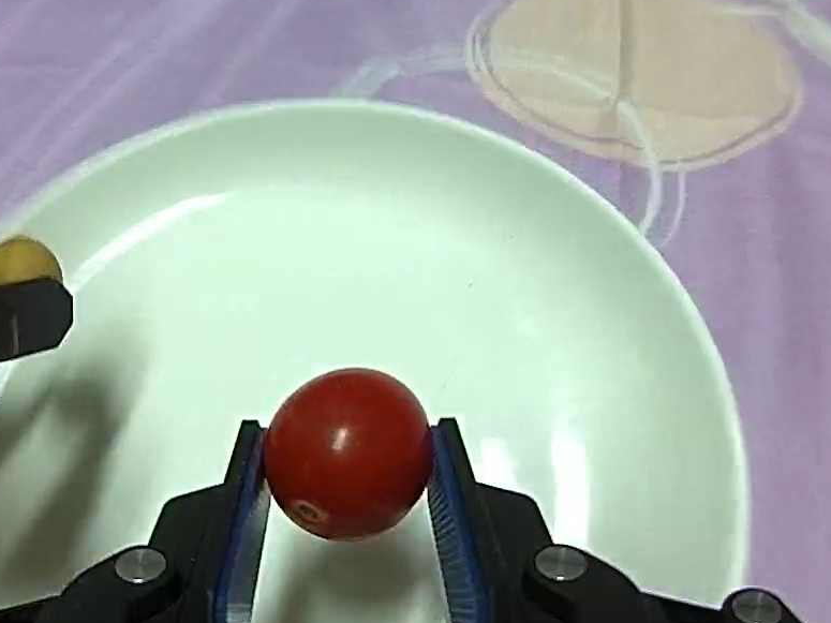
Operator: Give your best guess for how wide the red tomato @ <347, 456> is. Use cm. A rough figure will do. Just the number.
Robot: 3
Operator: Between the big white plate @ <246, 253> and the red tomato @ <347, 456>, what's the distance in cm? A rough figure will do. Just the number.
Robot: 13
